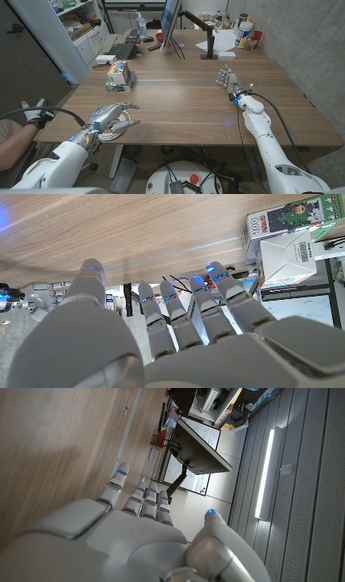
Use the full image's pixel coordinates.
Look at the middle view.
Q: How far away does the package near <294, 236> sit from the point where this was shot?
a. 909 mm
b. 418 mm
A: b
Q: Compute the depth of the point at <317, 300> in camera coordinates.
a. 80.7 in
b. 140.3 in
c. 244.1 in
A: a
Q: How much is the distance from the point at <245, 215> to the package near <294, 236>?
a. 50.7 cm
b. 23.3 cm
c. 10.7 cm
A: c
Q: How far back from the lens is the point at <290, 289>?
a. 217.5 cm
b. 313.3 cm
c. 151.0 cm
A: a
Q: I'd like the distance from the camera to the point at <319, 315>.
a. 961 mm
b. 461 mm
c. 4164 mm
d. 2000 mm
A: d
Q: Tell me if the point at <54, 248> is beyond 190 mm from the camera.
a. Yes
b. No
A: a
